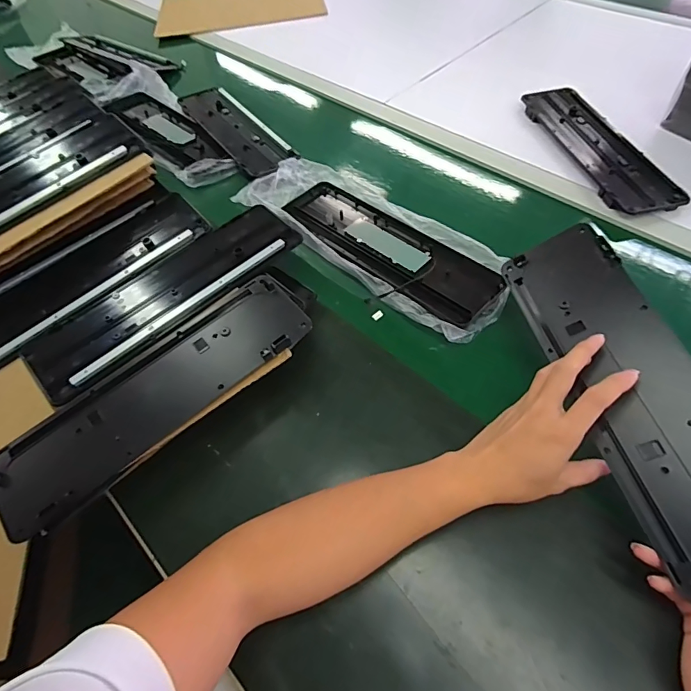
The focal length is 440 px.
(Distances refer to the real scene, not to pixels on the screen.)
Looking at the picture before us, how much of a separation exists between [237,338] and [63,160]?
1.227 ft

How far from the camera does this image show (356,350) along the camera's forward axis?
1.770ft

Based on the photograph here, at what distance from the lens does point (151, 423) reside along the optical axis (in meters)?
0.452

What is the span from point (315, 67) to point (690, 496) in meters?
1.403

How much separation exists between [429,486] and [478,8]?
54.36 inches

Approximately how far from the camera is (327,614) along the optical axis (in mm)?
394

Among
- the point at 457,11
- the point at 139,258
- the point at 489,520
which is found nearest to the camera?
the point at 489,520

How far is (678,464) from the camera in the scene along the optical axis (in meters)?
0.369

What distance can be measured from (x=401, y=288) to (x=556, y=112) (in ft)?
1.663

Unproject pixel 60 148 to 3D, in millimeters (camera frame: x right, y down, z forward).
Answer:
(-407, -281, 626)

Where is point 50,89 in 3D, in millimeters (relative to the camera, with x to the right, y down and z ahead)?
(-505, -439, 751)

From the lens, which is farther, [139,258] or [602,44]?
[602,44]

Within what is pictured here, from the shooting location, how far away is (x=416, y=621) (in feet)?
1.255

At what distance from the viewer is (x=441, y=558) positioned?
41.0 centimetres

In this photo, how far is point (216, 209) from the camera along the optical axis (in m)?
0.771

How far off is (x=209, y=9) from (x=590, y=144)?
1248 mm

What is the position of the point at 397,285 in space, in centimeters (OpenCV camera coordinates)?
(7.1, -8.1, 59.4)

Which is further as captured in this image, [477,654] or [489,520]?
[489,520]

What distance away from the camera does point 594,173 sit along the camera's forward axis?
0.699m

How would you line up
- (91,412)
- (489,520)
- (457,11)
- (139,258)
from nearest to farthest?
1. (489,520)
2. (91,412)
3. (139,258)
4. (457,11)

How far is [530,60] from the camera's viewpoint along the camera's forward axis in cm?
118.5

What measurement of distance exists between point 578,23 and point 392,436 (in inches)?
48.46

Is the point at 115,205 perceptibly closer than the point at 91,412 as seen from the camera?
No
